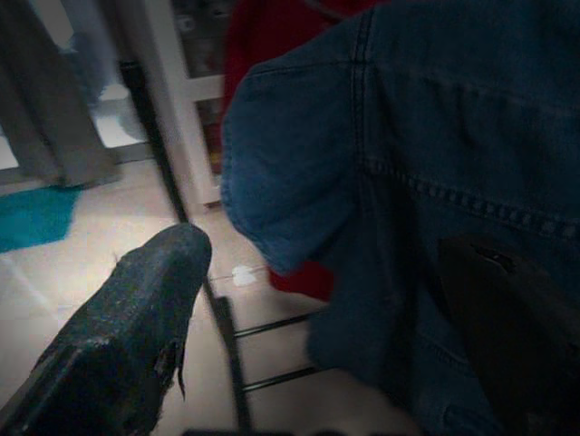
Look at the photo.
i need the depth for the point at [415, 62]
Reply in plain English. Looks like 218 millimeters.
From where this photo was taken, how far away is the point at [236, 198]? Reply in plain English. I'd say 297 millimeters.
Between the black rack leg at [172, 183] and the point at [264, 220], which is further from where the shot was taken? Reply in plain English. It would be the black rack leg at [172, 183].
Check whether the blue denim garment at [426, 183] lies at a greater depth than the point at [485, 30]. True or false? true
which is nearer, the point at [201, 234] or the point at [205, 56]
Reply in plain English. The point at [201, 234], by the look of it.
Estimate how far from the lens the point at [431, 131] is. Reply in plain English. Roughly 223 millimeters from the viewpoint.
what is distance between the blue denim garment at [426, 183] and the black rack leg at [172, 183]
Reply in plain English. The distance is about 399 millimeters.
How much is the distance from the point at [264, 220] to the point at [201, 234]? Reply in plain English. They're about 210 millimeters apart.
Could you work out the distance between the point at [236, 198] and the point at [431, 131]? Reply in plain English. Close to 152 millimeters.
